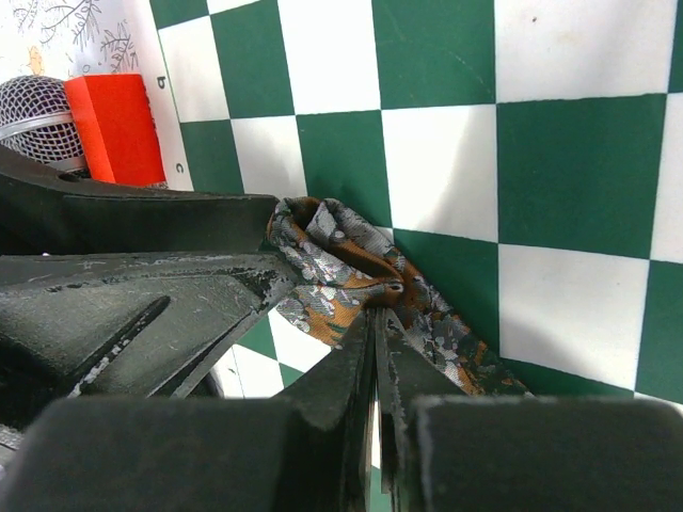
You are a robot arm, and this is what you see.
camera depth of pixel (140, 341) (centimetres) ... 13.6
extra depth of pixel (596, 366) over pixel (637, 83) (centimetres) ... 2.6
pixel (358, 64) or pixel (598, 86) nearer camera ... pixel (598, 86)
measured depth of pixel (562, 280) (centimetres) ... 11.8
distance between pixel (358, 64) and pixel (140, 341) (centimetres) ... 10.3
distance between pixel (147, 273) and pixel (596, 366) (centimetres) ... 12.4
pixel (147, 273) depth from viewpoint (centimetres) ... 12.8
